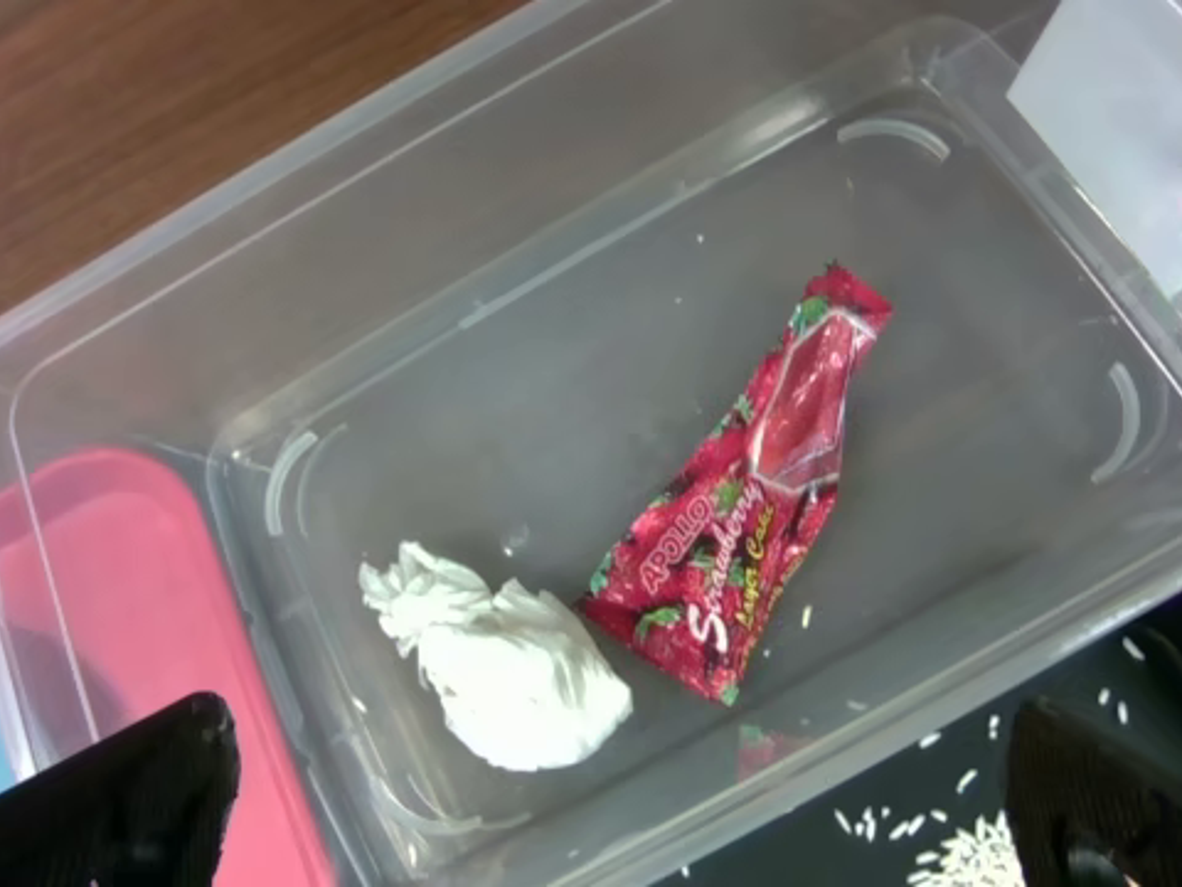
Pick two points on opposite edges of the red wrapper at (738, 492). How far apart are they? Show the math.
Physical span ≈ 13.3 cm
Opposite edges: (652, 660), (850, 274)
Apparent span = √((850 - 652)² + (660 - 274)²) = 434 px
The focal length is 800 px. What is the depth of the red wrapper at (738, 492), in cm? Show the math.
Depth = focal length · physical span / apparent span = 800 · 13.3 / 434 = 24.5 cm
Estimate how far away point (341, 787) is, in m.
0.250
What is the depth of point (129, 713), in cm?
19.1
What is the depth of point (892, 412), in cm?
25.8
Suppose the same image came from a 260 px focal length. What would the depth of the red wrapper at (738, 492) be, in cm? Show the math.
Depth = focal length · physical span / apparent span = 260 · 13.3 / 434 = 8.0 cm
